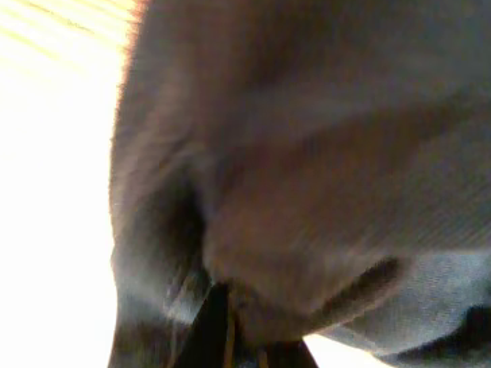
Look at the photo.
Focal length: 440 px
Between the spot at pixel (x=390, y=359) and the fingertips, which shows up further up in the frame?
the fingertips

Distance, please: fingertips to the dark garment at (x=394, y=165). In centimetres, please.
4.4

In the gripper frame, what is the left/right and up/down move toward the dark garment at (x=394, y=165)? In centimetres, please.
3.1 to the right and 3.1 up

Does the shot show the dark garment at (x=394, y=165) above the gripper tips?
yes

